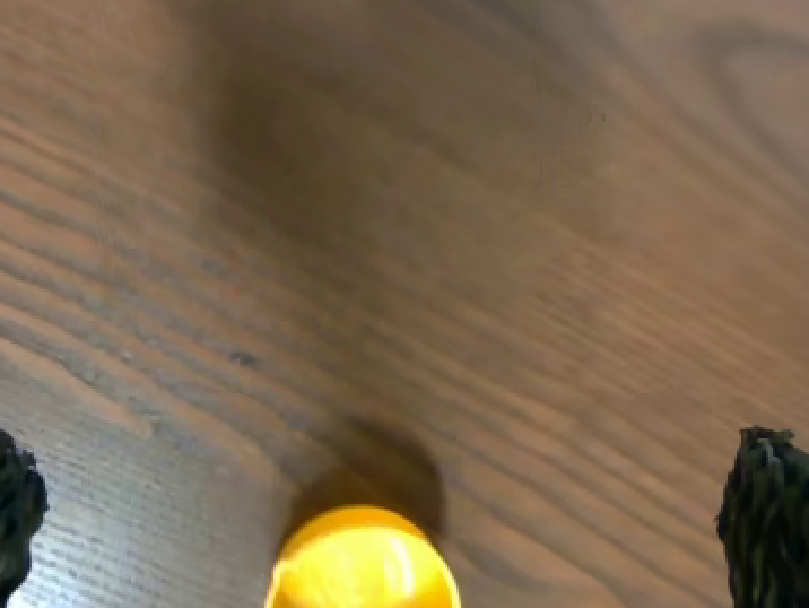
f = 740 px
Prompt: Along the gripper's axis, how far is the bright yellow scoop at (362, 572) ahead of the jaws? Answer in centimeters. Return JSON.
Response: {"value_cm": 11.1}

